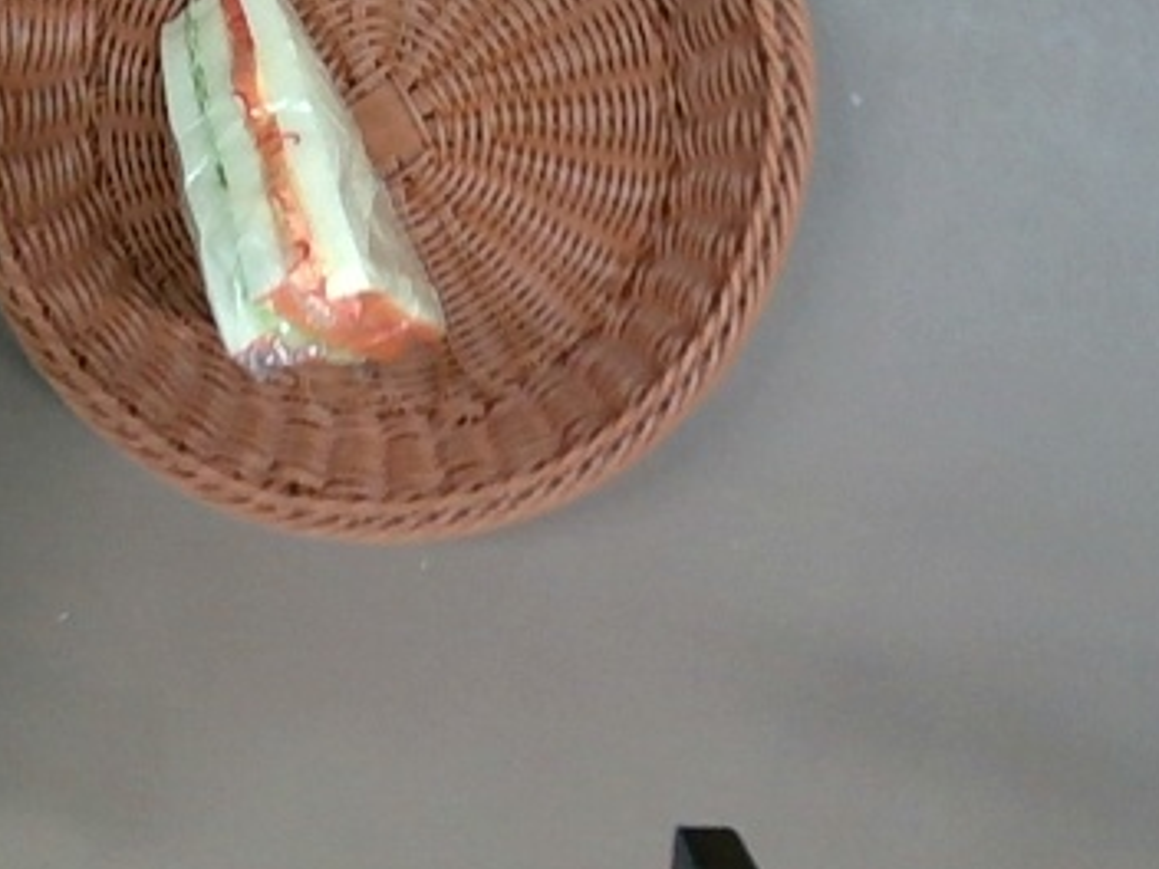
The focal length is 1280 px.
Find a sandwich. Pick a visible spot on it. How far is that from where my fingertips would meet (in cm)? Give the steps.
Where the fingertips would meet: pixel (305, 844), depth ~ 16.3 cm
Sandwich: pixel (291, 192), depth ~ 39.3 cm
Forward = object depth - fingertip depth = 39.3 - 16.3 = 23.0 cm
Right of the fingertips ~ -2.1 cm
Down from the fingertips ~ -12.7 cm
Straight-line distance = sqrt(forward**2 + right**2 + down**2) = sqrt(23.0**2 + (-2.1)**2 + (-12.7)**2) = 26.4 cm
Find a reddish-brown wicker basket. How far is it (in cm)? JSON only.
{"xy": [656, 24], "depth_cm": 45.6}
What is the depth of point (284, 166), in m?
0.398
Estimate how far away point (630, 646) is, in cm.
54.4
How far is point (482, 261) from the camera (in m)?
0.481
